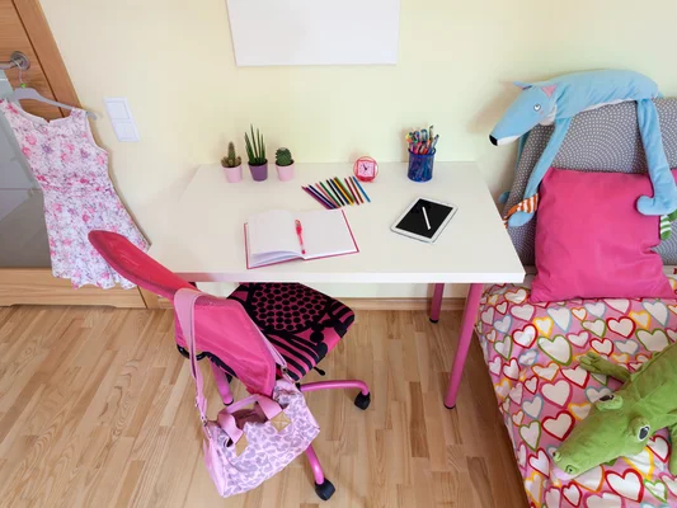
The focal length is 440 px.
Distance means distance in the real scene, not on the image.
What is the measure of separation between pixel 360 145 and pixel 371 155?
0.19ft

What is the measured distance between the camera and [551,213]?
4.42 ft

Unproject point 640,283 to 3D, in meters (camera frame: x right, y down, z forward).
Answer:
(0.93, 0.09, 1.33)

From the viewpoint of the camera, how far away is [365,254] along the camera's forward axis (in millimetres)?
1166

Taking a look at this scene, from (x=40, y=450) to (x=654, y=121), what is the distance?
2.25 meters

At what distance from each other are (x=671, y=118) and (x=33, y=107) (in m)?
2.03

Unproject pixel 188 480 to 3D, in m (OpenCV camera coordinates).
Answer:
(-0.49, 0.74, 1.45)

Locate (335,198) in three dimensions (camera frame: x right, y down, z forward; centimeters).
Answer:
(-1, -17, 137)

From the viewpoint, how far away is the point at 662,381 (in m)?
1.06

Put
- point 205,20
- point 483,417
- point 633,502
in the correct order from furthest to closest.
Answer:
1. point 483,417
2. point 205,20
3. point 633,502

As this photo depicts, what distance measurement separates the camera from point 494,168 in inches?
62.3

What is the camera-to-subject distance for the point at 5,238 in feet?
6.26

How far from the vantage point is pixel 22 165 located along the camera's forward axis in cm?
169

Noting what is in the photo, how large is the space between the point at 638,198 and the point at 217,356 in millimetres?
1294

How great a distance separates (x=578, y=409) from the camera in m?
1.13

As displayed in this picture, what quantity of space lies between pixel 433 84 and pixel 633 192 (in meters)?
0.69

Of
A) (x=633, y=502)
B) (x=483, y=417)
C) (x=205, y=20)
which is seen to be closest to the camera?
(x=633, y=502)

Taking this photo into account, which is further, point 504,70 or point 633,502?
point 504,70

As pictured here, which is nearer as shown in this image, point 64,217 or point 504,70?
point 504,70

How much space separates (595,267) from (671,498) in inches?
24.2

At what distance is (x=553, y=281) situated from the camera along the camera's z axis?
4.41 ft

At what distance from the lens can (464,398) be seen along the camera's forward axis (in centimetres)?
164
